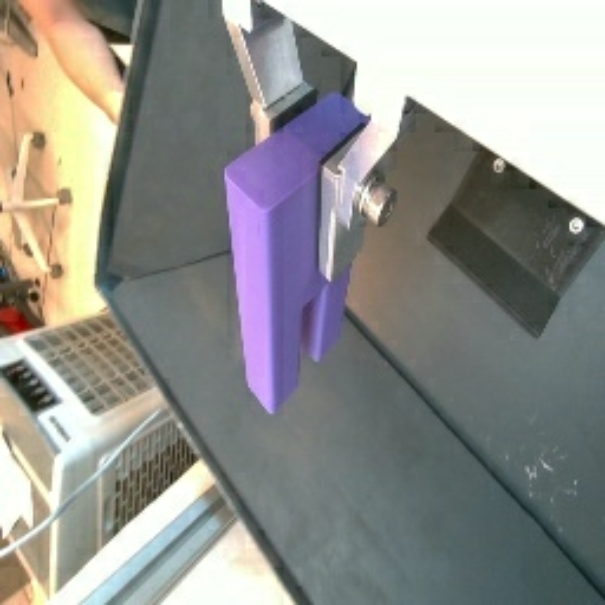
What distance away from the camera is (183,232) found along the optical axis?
18.84 inches

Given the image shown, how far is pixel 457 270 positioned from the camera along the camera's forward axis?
0.387 m

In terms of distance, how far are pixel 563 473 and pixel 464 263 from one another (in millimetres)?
186

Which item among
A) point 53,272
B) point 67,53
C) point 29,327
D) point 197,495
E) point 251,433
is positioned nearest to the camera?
point 251,433

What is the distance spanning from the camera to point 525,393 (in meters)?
0.368

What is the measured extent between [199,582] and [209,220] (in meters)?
0.325

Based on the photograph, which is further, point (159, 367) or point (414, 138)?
point (159, 367)

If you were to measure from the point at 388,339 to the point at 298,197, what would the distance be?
35.2 cm

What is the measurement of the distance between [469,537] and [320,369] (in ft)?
0.658

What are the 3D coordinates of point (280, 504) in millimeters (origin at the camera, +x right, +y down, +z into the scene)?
(-17, 162, 394)

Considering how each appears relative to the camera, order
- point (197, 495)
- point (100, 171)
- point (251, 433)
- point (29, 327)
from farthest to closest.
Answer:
1. point (29, 327)
2. point (100, 171)
3. point (197, 495)
4. point (251, 433)

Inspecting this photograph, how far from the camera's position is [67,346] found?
3.456 feet

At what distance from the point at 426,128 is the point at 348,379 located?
22.2cm

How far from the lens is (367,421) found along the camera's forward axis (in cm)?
41.4

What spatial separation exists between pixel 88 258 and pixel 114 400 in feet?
4.660

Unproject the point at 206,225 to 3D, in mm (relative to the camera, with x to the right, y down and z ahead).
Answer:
(-115, -75, 478)

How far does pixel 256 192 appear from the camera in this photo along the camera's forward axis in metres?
0.108

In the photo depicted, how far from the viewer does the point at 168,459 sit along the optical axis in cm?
103.0

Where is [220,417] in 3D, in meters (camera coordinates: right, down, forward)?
(-0.087, 0.100, 0.429)

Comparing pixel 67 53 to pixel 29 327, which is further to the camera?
pixel 29 327

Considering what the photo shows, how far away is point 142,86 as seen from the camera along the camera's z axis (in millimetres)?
405

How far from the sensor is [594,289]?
0.327m

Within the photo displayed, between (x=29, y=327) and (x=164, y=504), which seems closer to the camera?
(x=164, y=504)
